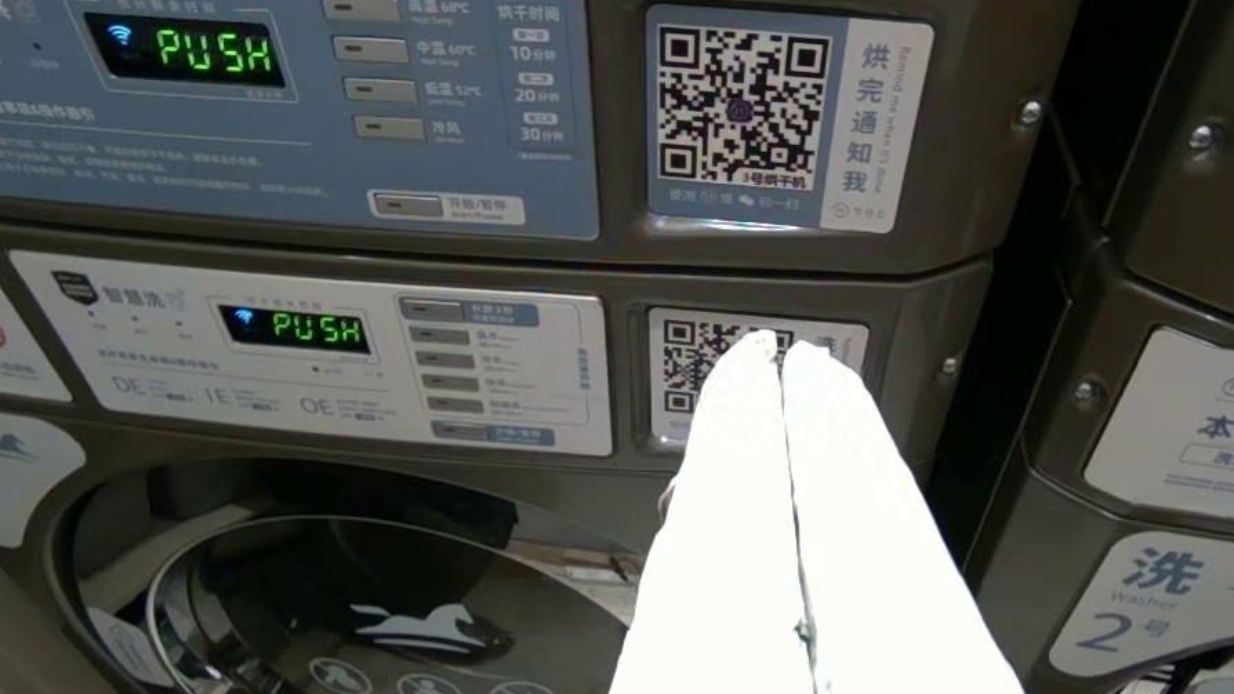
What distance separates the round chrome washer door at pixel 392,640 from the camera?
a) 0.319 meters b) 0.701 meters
b
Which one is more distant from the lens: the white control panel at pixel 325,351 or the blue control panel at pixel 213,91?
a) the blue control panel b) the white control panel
b
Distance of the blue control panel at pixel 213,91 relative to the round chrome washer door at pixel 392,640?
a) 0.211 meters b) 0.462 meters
b
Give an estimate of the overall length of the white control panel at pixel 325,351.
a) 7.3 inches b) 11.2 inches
b
